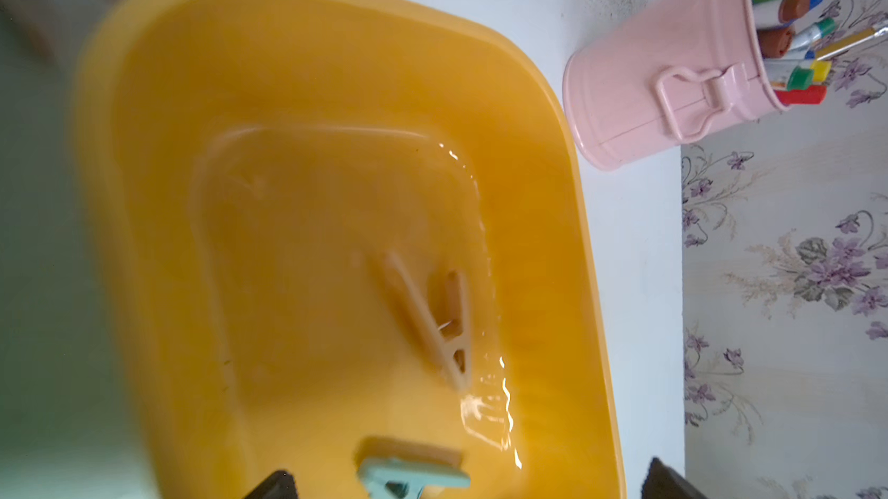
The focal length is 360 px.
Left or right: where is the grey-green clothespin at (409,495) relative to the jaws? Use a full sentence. Compared with the jaws, the grey-green clothespin at (409,495) is off to the left.
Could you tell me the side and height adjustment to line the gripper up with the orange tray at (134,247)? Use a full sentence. The in-plane displacement between the gripper axis and the orange tray at (134,247) amounts to 7.6 centimeters to the left and 5.9 centimeters up.
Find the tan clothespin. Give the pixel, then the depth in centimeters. (455,341), 19.1 centimeters
